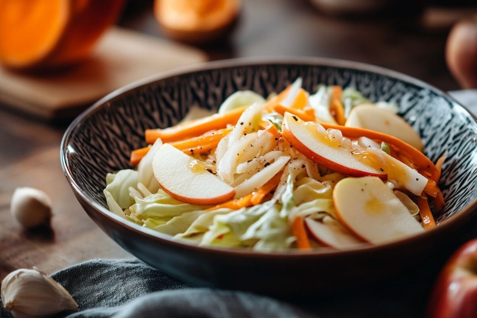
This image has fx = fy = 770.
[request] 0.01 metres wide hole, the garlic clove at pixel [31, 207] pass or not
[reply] No
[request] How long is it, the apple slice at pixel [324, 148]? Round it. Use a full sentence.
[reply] In the real world, the longest dimension of the apple slice at pixel [324, 148] is about 0.06 metres.
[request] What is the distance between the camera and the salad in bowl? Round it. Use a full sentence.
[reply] In this image, the depth of the salad in bowl is roughly 0.42 metres.
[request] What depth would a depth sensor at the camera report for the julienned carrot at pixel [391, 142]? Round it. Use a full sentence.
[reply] The distance between the lens and the julienned carrot at pixel [391, 142] is 0.45 metres.
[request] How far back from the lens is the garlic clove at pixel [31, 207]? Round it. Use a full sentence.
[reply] The garlic clove at pixel [31, 207] lies at roughly 0.49 metres from the camera.
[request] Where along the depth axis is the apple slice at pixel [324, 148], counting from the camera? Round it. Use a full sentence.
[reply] Looking through the camera, the apple slice at pixel [324, 148] is about 0.42 metres away.
